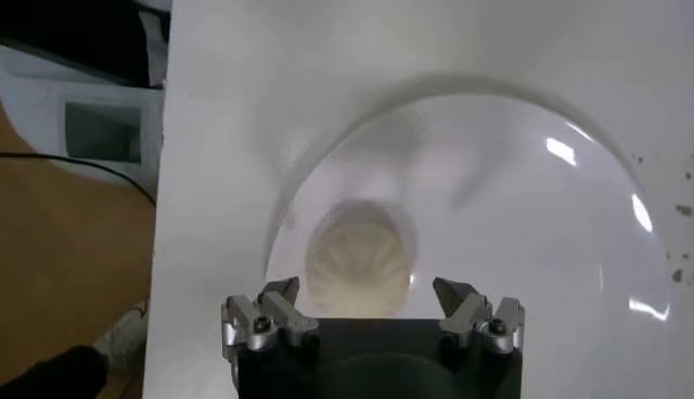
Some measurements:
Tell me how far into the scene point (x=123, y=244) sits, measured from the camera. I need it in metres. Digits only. 1.054
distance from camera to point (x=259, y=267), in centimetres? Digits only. 29.6
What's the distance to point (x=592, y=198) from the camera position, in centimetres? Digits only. 29.2
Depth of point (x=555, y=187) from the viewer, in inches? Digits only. 11.6
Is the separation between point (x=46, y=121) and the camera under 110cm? yes
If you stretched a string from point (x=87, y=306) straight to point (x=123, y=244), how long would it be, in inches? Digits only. 8.6
